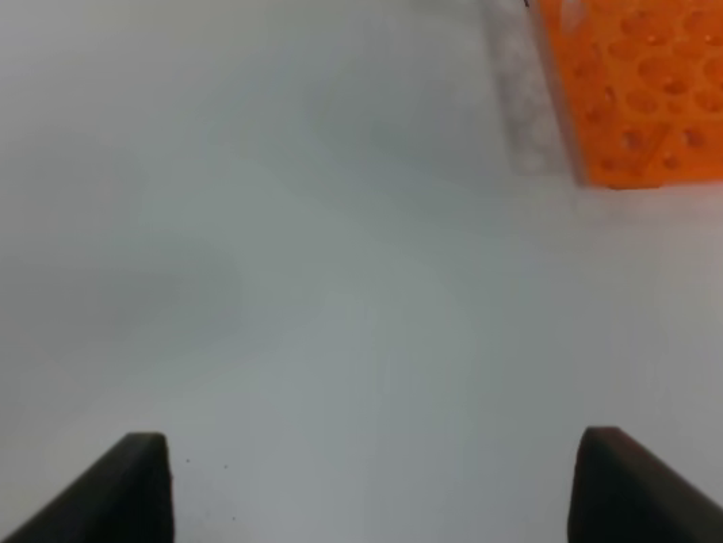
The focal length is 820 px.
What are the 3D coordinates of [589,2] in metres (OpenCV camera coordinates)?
(0.130, -0.153, 0.476)

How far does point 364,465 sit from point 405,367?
0.05m

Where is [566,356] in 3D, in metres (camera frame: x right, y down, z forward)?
(0.102, 0.043, 0.411)

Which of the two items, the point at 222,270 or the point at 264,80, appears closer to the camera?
the point at 222,270

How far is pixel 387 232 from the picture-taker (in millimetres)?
441

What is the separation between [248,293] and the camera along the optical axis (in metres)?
0.41

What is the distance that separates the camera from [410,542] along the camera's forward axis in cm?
35.5

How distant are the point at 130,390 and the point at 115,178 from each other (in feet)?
0.41

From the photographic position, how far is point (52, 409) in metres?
0.37

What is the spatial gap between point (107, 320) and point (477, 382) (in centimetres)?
18.2

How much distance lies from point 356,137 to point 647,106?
0.518 feet

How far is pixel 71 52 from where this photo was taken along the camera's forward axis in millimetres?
488

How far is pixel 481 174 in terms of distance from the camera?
0.47 meters

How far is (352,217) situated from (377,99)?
87mm

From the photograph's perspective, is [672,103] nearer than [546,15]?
Yes

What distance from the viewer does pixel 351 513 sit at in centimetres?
36.0

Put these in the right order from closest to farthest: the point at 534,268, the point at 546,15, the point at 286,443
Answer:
the point at 286,443 → the point at 534,268 → the point at 546,15

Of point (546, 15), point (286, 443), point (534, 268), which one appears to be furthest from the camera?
point (546, 15)

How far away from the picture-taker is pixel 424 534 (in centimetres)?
35.8

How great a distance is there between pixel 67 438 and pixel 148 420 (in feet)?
0.12

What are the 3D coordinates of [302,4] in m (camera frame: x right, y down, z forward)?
(-0.037, -0.169, 0.526)

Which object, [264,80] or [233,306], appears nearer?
[233,306]

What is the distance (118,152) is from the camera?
45.3cm
